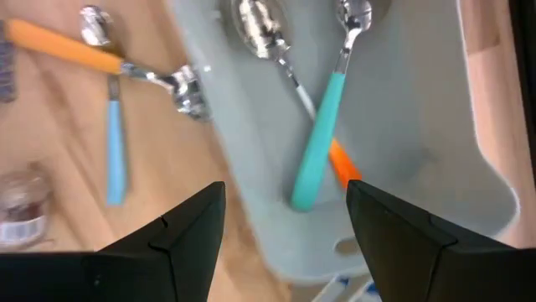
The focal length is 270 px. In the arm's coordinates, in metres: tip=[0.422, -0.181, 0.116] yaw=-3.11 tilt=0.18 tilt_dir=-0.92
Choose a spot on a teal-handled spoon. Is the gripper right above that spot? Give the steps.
Teal-handled spoon: at (326, 126)
Where the gripper would land: (295, 143)
Gap right in the image ≈ 0.021 m
Gap up in the image ≈ 0.015 m
Image right, in the arm's axes = (cos(yaw), sin(yaw)) = (cos(-3.11), sin(-3.11)) = (-1.000, -0.032)
Image up, in the arm's axes = (-sin(yaw), cos(yaw)) = (0.032, -1.000)
Move = gap right × image right + gap up × image up = 0.021 × (-1.000, -0.032) + 0.015 × (0.032, -1.000) = (-0.021, -0.016) m
New position = tip + move = (0.422, -0.181) + (-0.021, -0.016) = (0.401, -0.197) m
Length of the move = √((-0.021)² + (-0.016)²) = 0.026 m
Lined up (within 0.02 m)? 0.026 ≥ 0.02, so no
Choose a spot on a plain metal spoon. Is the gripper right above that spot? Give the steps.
Plain metal spoon: at (253, 24)
Where the gripper would land: (295, 143)
Gap right in the image ≈ -0.030 m
Gap up in the image ≈ 0.084 m
Image right, in the arm's axes = (cos(yaw), sin(yaw)) = (cos(-3.11), sin(-3.11)) = (-1.000, -0.032)
Image up, in the arm's axes = (-sin(yaw), cos(yaw)) = (0.032, -1.000)
Move = gap right × image right + gap up × image up = -0.030 × (-1.000, -0.032) + 0.084 × (0.032, -1.000) = (0.033, -0.083) m
New position = tip + move = (0.422, -0.181) + (0.033, -0.083) = (0.455, -0.264) m
Length of the move = √(0.033² + (-0.083)²) = 0.089 m
Lined up (within 0.02 m)? 0.089 ≥ 0.02, so no
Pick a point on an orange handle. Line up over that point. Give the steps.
Orange handle: at (342, 164)
Where the gripper would land: (295, 143)
Gap right in the image ≈ 0.038 m
Gap up in the image ≈ -0.015 m
Image right, in the arm's axes = (cos(yaw), sin(yaw)) = (cos(-3.11), sin(-3.11)) = (-1.000, -0.032)
Image up, in the arm's axes = (-sin(yaw), cos(yaw)) = (0.032, -1.000)
Move = gap right × image right + gap up × image up = 0.038 × (-1.000, -0.032) + (-0.015) × (0.032, -1.000) = (-0.038, 0.014) m
New position = tip + move = (0.422, -0.181) + (-0.038, 0.014) = (0.384, -0.167) m
Length of the move = √((-0.038)² + 0.014²) = 0.040 m
Already lined up (within 0.02 m)? 0.040 ≥ 0.02, so no
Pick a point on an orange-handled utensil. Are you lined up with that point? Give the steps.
Orange-handled utensil: at (71, 52)
Where the gripper would land: (295, 143)
Gap right in the image ≈ -0.173 m
Gap up in the image ≈ 0.069 m
Image right, in the arm's axes = (cos(yaw), sin(yaw)) = (cos(-3.11), sin(-3.11)) = (-1.000, -0.032)
Image up, in the arm's axes = (-sin(yaw), cos(yaw)) = (0.032, -1.000)
Move = gap right × image right + gap up × image up = -0.173 × (-1.000, -0.032) + 0.069 × (0.032, -1.000) = (0.175, -0.063) m
New position = tip + move = (0.422, -0.181) + (0.175, -0.063) = (0.597, -0.244) m
Length of the move = √(0.175² + (-0.063)²) = 0.186 m
Lined up (within 0.02 m)? 0.186 ≥ 0.02, so no
